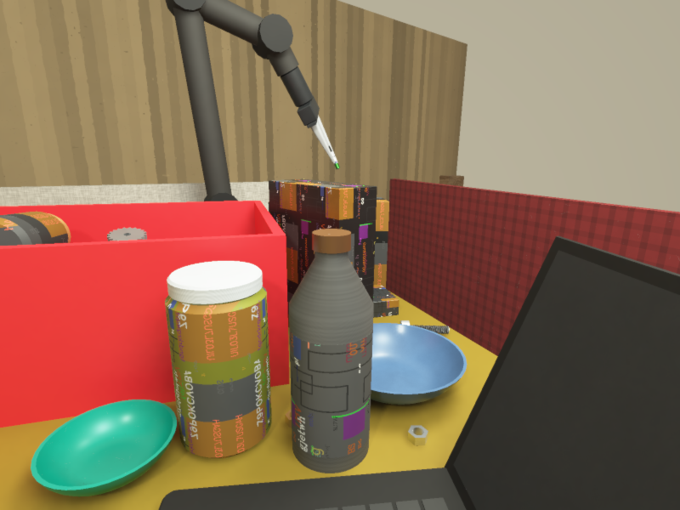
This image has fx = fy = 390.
the nut at x=417, y=435 vs the jar at x=219, y=356, which is further away
Tell me briefly.
=> The nut, by depth.
What's the z-distance of the bowl at x=104, y=448 from the camera? Tell me briefly.
=> Somewhere near 13.1 inches.
Camera-to-surface at x=342, y=265 range? Tell me briefly.
=> About 11.5 inches.
Is it the case that the surface at x=291, y=339 lies farther from the camera than the surface at x=497, y=440?
=> Yes.
How far is the jar at x=219, y=356 from the nut at x=417, y=435? Tell me briefly.
=> Roughly 7.4 inches.
